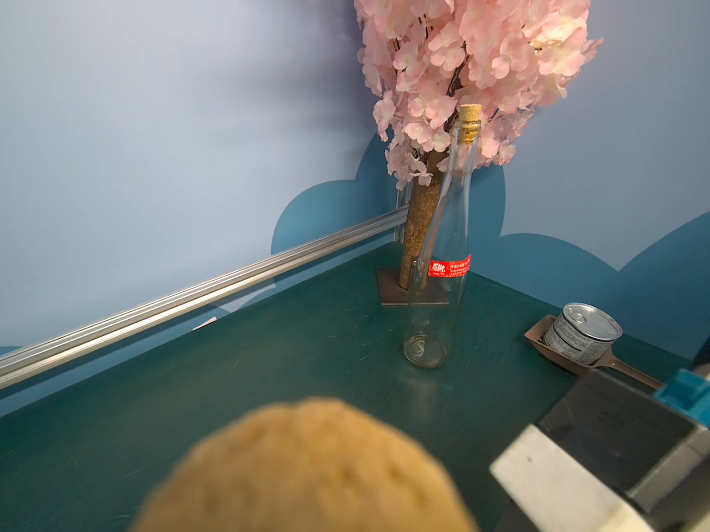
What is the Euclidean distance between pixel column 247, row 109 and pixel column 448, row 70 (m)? The actual distance between pixel column 247, row 109 and pixel column 448, row 70 is close to 0.315 metres.
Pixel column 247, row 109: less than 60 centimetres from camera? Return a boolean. True
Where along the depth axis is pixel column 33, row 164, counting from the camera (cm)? The range from the camera to pixel column 33, row 164 is 34.5 centimetres.
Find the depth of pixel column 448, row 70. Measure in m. The range from the camera to pixel column 448, row 70 is 0.397 metres.
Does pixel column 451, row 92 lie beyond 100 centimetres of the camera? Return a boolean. False
